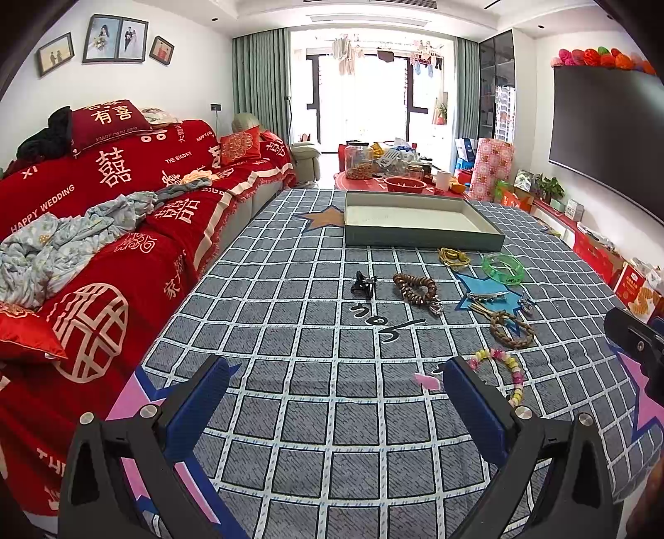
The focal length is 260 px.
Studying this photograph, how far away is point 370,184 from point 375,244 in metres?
0.936

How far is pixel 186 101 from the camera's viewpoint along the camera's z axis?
1.728m

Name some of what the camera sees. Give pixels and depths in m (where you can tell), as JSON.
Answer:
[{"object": "red-covered sofa", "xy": [166, 245], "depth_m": 0.776}, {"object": "crumpled blanket", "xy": [62, 244]}, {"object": "bead bracelet", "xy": [508, 371]}]

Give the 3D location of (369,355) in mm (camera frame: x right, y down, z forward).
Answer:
(32, 67, 230)

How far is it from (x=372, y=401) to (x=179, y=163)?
1979mm

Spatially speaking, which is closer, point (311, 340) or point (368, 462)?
point (368, 462)

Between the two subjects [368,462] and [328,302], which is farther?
[328,302]

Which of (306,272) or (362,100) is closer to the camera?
(306,272)

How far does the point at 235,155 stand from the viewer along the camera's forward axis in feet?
6.447

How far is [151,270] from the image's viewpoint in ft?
2.224

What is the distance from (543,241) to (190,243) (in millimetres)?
1163

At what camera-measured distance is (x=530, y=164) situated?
2.042 metres

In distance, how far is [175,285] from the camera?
0.800 metres

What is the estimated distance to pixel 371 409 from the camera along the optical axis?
0.602 feet

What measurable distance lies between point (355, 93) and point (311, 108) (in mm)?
873

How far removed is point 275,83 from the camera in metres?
2.581

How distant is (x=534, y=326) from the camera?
24.4 centimetres

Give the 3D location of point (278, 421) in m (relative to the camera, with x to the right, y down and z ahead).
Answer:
(-0.044, 0.108, 0.176)
